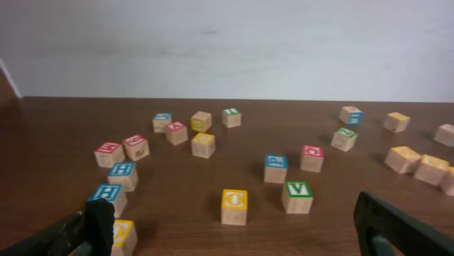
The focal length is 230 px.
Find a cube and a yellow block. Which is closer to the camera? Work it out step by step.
Cube: pixel (109, 153), depth ≈ 37.4 cm
Yellow block: pixel (234, 196), depth ≈ 29.3 cm
Depths: 29.3 < 37.4
Closer: yellow block
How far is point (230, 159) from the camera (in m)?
0.410
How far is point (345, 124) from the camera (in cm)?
52.5
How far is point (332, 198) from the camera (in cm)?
33.3
